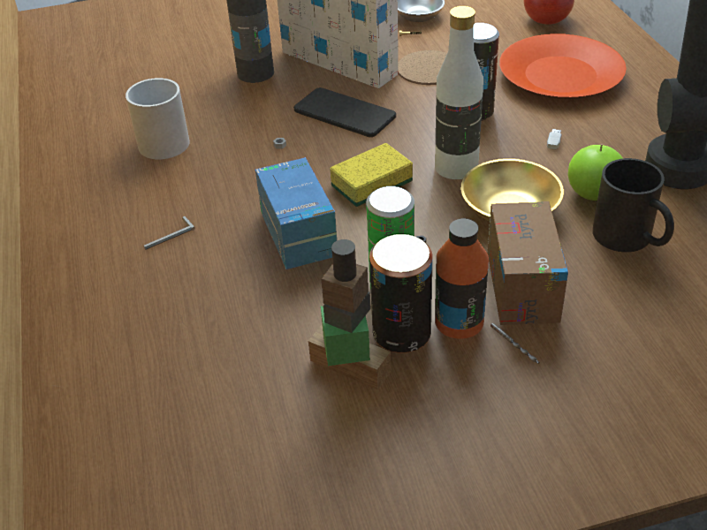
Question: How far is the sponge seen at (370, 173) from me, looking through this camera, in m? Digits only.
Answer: 1.218

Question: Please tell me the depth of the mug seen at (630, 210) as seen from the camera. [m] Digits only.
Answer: 1.085

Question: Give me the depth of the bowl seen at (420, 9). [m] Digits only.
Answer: 1.620

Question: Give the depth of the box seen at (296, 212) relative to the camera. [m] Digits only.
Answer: 1.098

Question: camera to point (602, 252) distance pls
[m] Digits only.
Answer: 1.129

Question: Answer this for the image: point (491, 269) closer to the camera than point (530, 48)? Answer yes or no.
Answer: Yes.

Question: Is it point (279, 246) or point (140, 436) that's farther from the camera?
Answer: point (279, 246)

